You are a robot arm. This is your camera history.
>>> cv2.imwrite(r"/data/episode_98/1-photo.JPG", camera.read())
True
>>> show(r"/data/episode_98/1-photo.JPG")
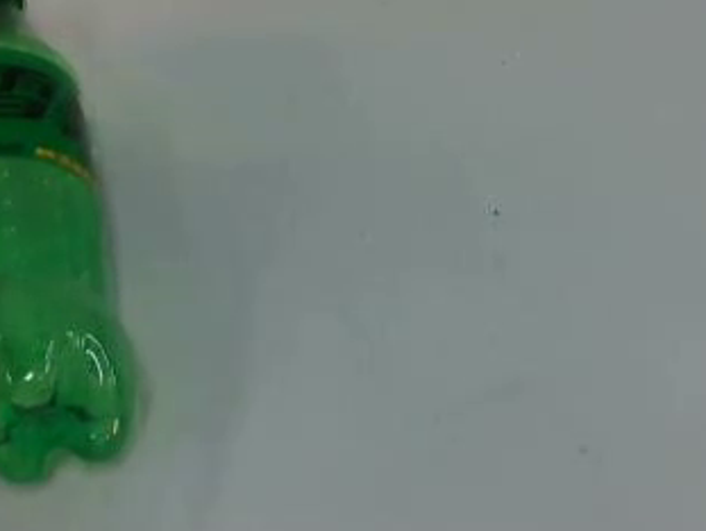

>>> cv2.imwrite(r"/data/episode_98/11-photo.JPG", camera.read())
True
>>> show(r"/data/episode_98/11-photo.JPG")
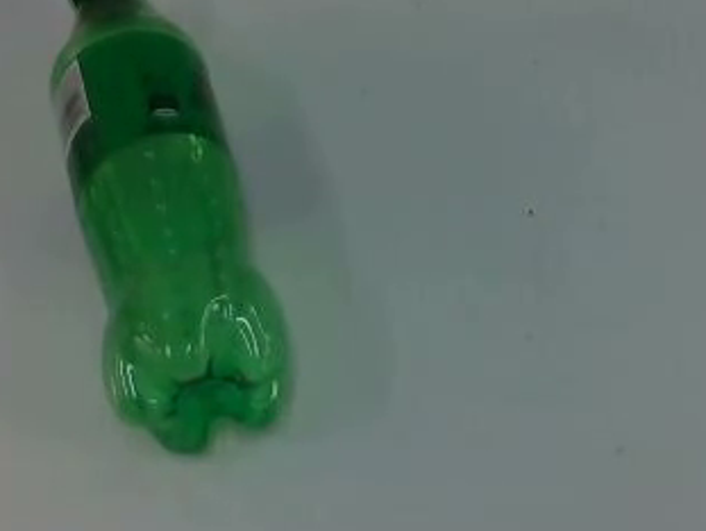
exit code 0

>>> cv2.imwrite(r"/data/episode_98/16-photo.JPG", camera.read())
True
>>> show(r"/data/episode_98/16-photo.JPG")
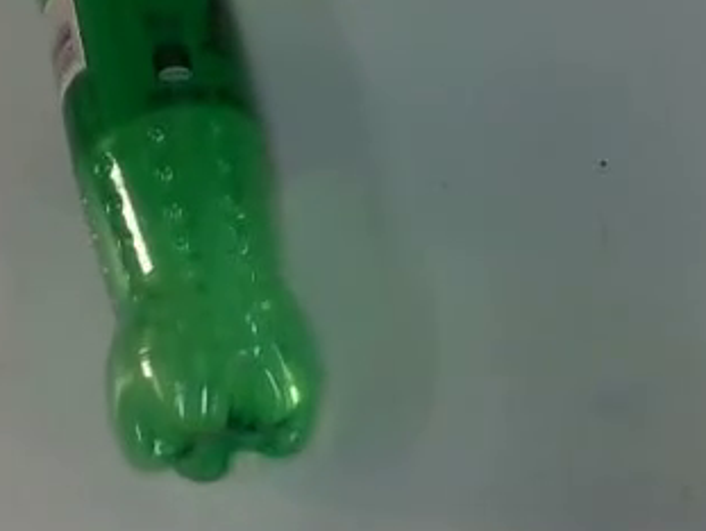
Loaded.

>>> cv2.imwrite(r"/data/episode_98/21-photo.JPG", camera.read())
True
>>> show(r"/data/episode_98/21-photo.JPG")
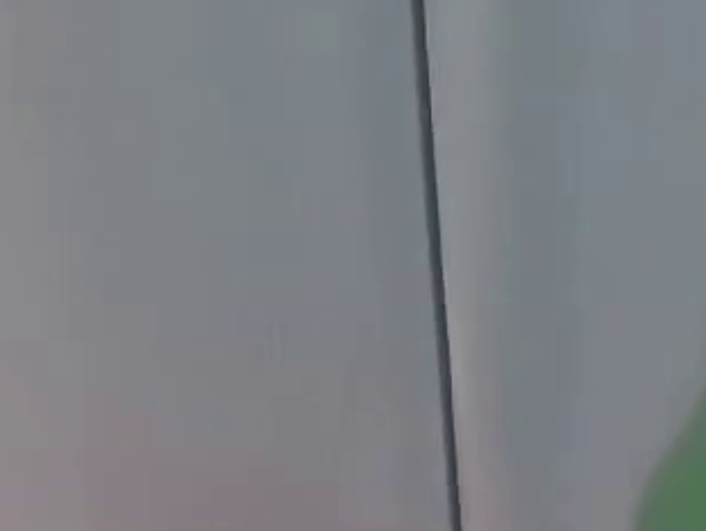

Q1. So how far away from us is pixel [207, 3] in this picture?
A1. 12.4 inches.

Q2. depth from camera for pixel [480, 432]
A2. 14.2 inches.

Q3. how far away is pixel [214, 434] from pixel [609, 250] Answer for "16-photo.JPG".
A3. 5.6 inches.

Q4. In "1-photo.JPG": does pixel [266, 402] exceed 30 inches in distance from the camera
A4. No.

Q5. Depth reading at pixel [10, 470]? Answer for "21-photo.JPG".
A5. 18.8 inches.

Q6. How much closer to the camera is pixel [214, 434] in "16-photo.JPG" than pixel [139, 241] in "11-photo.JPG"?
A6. 2.9 inches.

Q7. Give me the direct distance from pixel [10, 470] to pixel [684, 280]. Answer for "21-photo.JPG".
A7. 10.5 inches.

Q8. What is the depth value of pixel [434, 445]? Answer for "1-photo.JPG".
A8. 18.1 inches.

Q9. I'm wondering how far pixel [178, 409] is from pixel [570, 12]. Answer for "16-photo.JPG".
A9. 8.0 inches.

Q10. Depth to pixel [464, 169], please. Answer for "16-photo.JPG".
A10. 18.0 inches.

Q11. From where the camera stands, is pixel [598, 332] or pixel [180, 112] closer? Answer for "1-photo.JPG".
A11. Pixel [598, 332].

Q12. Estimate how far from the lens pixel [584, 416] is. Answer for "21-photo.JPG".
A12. 13.4 inches.

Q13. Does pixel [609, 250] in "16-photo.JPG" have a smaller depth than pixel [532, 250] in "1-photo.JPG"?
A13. Yes.

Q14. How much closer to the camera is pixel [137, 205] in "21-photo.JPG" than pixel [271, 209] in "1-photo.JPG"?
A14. 6.8 inches.

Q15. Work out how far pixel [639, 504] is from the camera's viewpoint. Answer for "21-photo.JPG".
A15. 13.5 inches.

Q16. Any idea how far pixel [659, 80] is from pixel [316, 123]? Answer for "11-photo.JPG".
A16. 5.7 inches.

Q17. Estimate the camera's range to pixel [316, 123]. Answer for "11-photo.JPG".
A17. 22.4 inches.

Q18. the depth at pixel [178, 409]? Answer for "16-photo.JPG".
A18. 15.0 inches.

